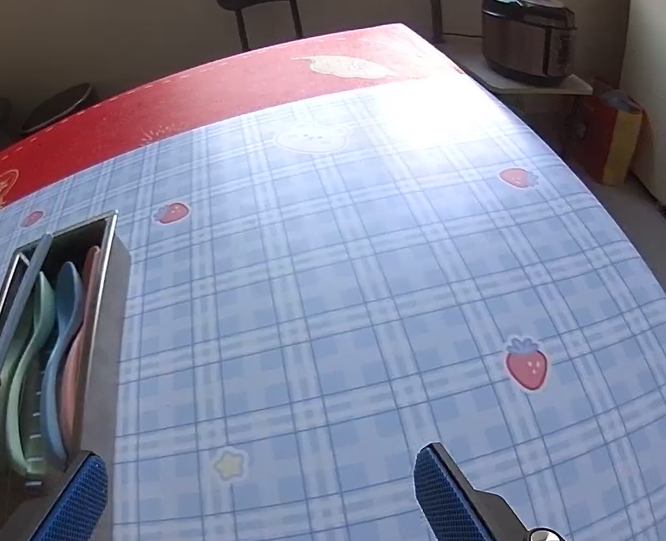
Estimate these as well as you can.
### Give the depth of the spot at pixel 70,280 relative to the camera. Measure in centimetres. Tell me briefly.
25.2 cm or so.

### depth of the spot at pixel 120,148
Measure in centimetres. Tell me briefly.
41.6 cm or so.

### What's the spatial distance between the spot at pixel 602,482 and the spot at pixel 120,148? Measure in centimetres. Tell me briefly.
Roughly 50.0 cm.

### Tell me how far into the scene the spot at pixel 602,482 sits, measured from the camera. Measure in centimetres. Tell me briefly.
The depth is 16.0 cm.

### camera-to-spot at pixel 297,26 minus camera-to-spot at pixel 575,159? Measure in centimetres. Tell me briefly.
That's about -44.2 cm.

